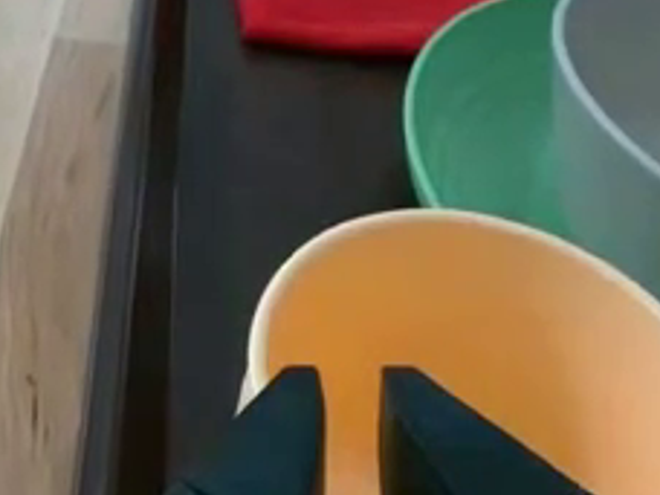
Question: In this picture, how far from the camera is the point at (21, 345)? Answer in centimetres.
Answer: Looks like 26.0 centimetres.

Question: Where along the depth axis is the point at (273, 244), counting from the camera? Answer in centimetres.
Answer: Maybe 30.8 centimetres.

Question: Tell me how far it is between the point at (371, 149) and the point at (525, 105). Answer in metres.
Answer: I get 0.063 metres.

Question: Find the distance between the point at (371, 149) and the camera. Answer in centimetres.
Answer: The camera is 35.8 centimetres from the point at (371, 149).

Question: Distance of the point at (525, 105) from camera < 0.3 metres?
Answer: Nope.

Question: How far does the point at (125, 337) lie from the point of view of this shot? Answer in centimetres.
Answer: I'd say 25.3 centimetres.

